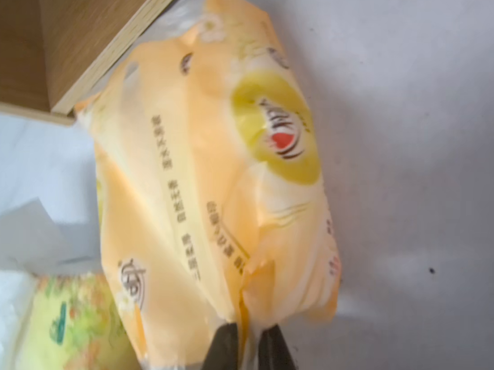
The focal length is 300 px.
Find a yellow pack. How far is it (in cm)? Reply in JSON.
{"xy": [219, 248], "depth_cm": 8.9}
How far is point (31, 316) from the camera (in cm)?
14.1
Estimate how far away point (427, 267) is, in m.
0.10
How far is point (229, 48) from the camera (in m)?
0.11
